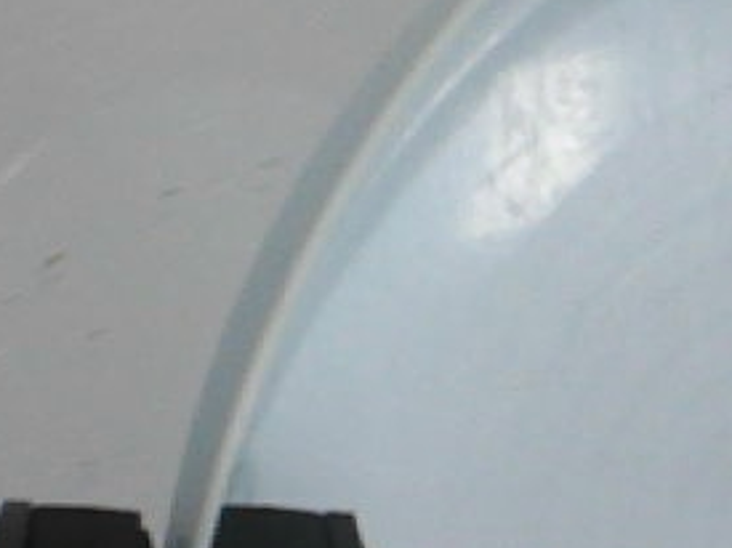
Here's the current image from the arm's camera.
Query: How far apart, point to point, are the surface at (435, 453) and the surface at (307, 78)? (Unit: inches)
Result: approx 5.3 inches
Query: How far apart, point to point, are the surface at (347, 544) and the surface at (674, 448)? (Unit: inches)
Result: approx 2.3 inches
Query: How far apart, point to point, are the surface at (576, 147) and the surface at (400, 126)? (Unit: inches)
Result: approx 0.8 inches
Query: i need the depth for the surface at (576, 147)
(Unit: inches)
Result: Approximately 5.6 inches.
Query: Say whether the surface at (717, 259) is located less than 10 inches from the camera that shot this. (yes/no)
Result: yes
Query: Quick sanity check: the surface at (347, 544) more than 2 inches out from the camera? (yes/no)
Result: yes
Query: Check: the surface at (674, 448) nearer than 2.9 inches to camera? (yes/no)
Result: no
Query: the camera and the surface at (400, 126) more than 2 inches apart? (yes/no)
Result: yes
